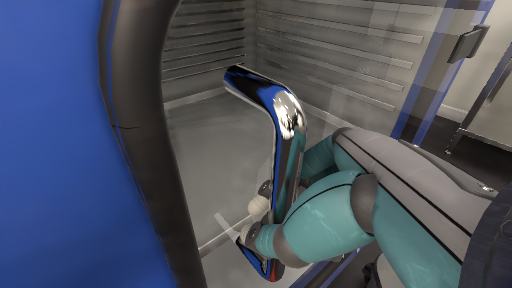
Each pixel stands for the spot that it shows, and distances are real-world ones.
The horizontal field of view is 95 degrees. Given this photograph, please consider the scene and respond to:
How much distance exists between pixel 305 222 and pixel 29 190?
0.389 feet

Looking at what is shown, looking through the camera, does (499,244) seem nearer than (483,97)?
Yes

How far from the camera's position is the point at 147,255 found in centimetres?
16.8

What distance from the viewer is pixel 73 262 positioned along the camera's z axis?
0.133m

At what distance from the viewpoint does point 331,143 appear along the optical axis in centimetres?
11.9

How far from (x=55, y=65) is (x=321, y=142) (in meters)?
0.120

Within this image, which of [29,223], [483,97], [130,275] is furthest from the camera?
[483,97]

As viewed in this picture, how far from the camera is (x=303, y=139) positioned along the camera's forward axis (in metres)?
0.095

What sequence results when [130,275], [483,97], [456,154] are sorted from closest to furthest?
[130,275] < [483,97] < [456,154]

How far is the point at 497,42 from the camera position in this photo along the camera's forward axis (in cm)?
157.5

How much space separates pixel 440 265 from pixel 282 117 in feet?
0.203

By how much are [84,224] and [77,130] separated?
0.056m

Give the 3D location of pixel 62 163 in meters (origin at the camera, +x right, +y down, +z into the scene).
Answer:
(-0.087, 0.009, 0.106)

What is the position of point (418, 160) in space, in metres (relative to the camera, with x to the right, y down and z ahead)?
(0.047, 0.005, 0.068)

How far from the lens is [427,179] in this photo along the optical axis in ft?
0.197

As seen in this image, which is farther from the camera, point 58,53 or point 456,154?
point 456,154

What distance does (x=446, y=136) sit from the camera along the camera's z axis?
67.87 inches

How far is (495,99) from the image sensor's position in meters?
1.684

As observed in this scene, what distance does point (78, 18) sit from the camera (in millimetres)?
87

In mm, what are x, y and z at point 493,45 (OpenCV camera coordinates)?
(1617, -670, 1595)

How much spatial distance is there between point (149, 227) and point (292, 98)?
0.130 m

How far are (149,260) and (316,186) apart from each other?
15.1 cm

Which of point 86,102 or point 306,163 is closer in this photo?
point 86,102
